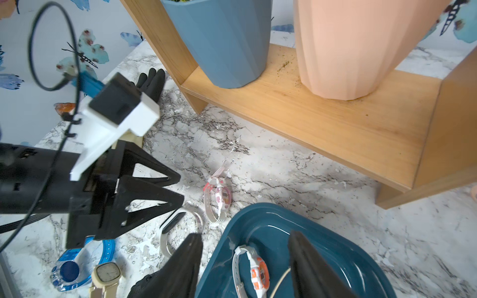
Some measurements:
1. If the white-strapped watch at (259, 270) and the beige watch at (106, 272) traded places, would the beige watch at (106, 272) end up to the left or right of the white-strapped watch at (259, 270)?
right
2. Pushing the white-strapped watch at (259, 270) away from the beige watch at (106, 272): left or right, camera view?
right
